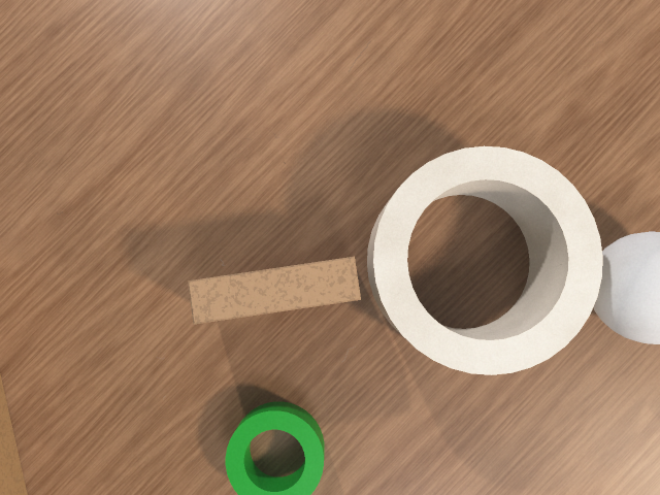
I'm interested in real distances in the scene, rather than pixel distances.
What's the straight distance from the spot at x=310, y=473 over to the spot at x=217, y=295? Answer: 0.11 meters
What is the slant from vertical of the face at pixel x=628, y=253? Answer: 27 deg
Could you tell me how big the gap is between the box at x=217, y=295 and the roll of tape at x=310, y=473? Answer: 0.05 meters
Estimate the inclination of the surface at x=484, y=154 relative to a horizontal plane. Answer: 0 deg
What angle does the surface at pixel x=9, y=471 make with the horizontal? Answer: 90 deg
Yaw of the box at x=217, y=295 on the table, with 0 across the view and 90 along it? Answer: 8 deg
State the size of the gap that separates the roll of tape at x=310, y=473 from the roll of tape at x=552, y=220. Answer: 0.07 meters
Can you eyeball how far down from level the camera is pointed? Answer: 87 deg
